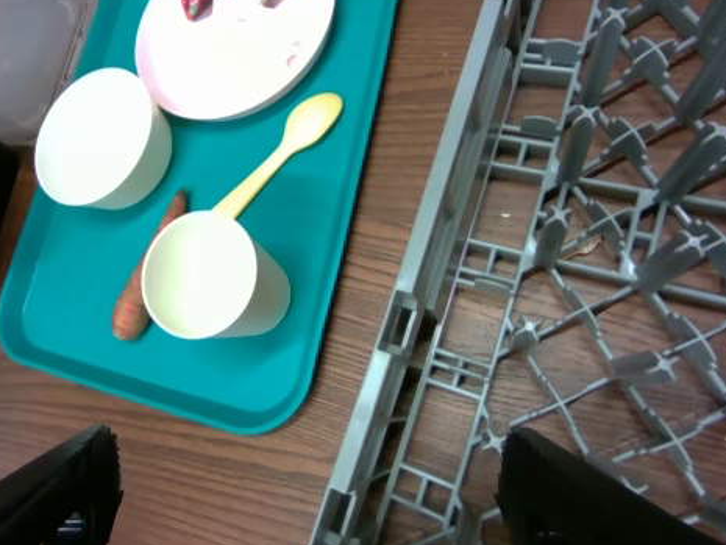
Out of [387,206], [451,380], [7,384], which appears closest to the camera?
[451,380]

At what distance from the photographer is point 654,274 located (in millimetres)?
265

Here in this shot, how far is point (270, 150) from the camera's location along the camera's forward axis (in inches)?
15.37

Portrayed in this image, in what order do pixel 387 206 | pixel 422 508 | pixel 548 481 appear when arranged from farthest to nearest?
pixel 387 206
pixel 422 508
pixel 548 481

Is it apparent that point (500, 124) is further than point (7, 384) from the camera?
No

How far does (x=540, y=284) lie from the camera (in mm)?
321

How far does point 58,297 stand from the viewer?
41.3 cm

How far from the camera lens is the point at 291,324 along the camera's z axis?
35.5cm

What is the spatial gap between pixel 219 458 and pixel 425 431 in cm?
14.7

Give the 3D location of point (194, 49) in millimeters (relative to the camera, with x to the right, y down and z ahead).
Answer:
(-148, -197, 430)

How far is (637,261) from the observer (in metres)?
0.306

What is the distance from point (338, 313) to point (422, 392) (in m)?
0.080

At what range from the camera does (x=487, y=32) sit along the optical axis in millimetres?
260

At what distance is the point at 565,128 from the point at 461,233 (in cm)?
9.8

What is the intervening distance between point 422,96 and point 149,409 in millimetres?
311

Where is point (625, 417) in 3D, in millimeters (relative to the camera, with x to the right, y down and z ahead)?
(143, 80, 295)

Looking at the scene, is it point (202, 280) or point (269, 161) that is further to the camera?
point (269, 161)

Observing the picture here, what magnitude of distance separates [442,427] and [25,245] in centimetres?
38.3

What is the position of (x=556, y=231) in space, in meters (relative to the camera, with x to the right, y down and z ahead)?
(0.092, -0.020, 0.254)

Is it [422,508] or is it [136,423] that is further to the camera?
[136,423]

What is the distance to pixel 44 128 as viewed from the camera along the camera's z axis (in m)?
0.398

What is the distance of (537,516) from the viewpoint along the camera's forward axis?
3.33 inches

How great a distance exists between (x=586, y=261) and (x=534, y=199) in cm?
5.0
